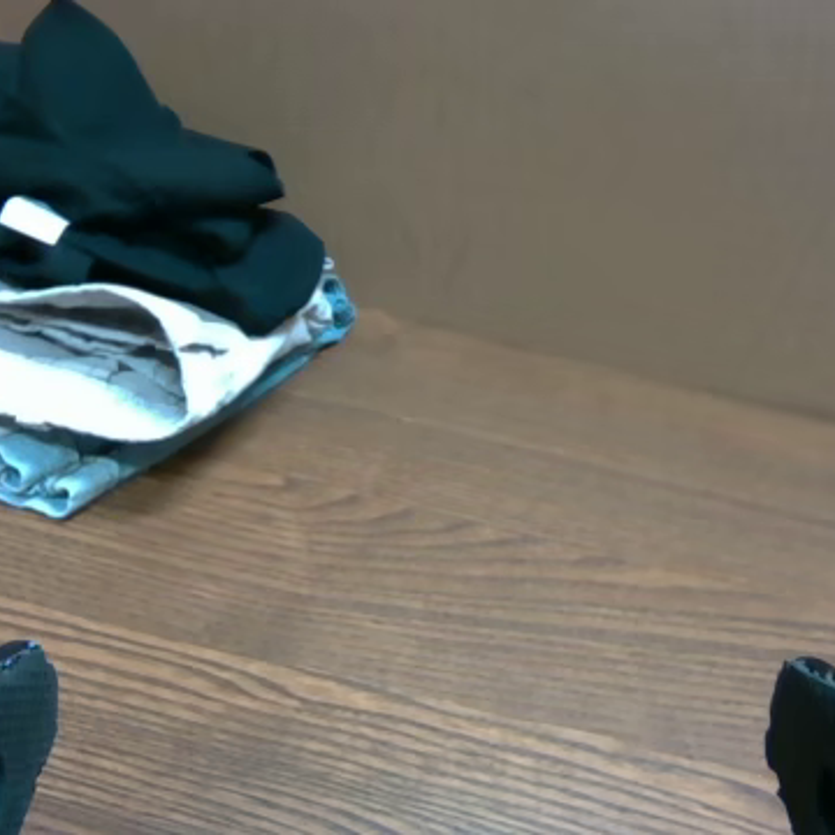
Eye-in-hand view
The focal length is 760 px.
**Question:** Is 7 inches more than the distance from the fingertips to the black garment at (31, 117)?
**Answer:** no

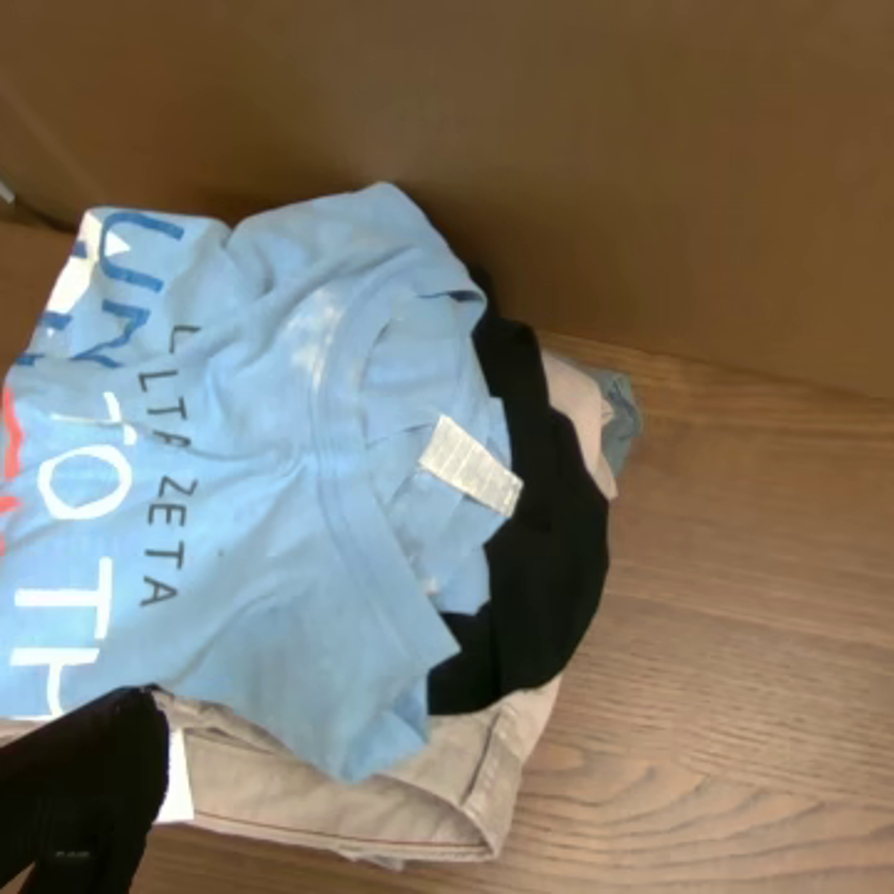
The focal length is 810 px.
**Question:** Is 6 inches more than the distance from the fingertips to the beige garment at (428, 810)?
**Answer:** no

